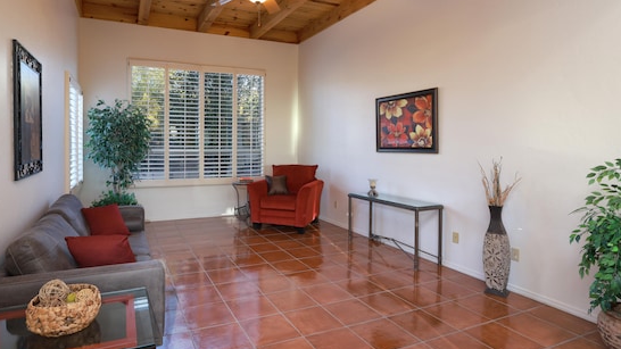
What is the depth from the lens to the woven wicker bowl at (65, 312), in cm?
150.5
